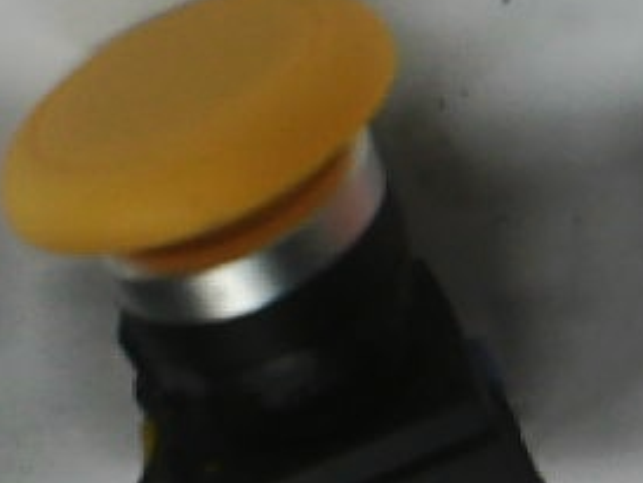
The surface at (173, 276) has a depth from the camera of 0.10 meters.
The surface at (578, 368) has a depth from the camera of 0.15 meters.
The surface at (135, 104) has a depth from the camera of 0.11 meters.
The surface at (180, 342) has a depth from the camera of 0.11 meters.
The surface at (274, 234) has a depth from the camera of 0.10 meters.
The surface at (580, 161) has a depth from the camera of 0.14 meters.
